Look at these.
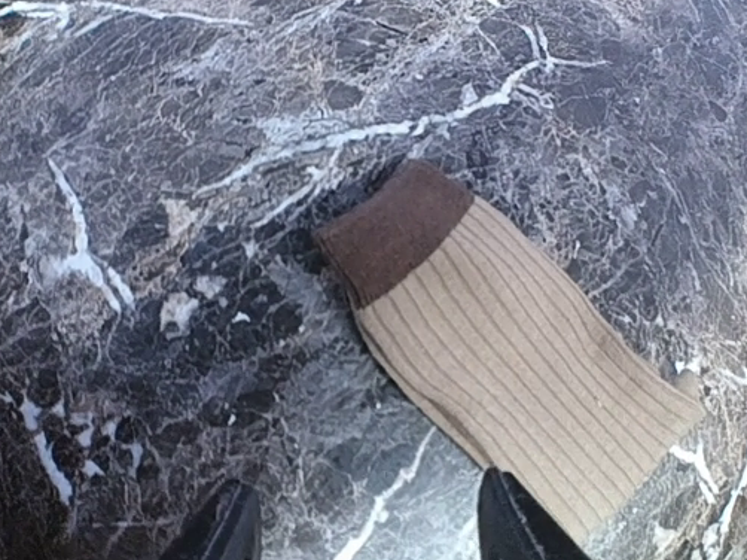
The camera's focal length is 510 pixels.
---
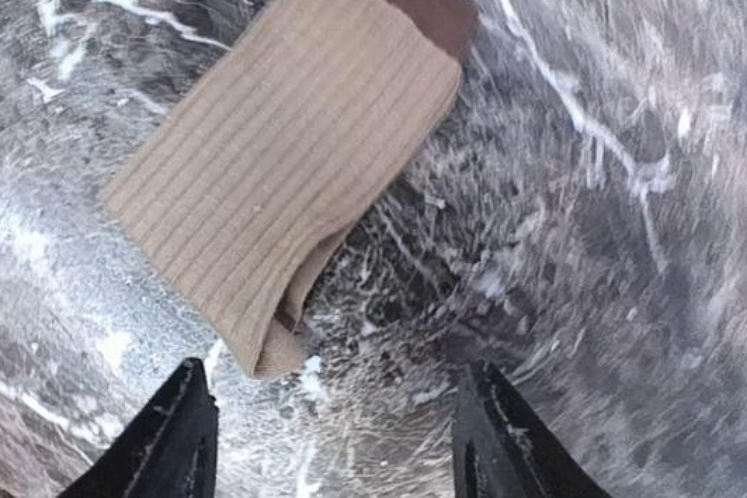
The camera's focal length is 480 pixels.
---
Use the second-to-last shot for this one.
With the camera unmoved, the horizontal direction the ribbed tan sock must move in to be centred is left.
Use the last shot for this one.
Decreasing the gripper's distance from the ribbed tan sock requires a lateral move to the left.
